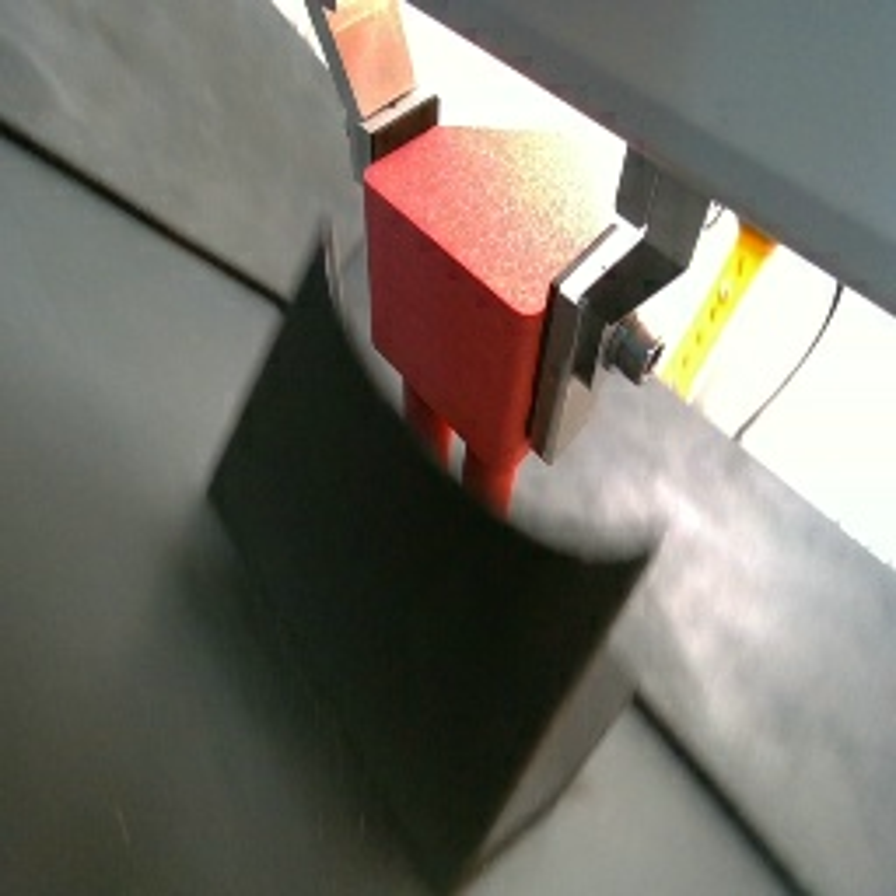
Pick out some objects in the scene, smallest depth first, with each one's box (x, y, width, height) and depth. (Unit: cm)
1. black curved block: [210, 248, 438, 638]; 12.3 cm
2. yellow perforated strip: [662, 224, 112, 175]; 49.1 cm

